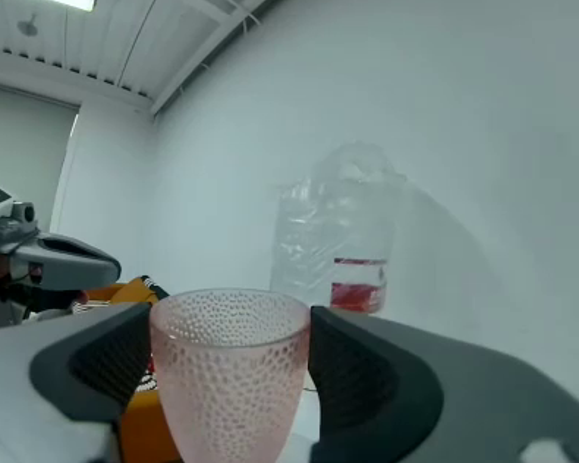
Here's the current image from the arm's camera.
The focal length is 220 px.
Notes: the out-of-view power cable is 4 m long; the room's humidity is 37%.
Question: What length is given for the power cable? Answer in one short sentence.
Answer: The power cable is 4 m long.

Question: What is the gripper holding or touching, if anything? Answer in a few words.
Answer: A pink dimpled cup

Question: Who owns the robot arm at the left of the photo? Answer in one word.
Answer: Unknown

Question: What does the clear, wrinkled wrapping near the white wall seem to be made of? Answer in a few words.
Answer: Thin clear plastic

Question: The spot at (251, 141) — depth?
Answer: approximately 45.6 inches

Question: distance from camera to the spot at (91, 63)?
Answer: approximately 56.7 inches

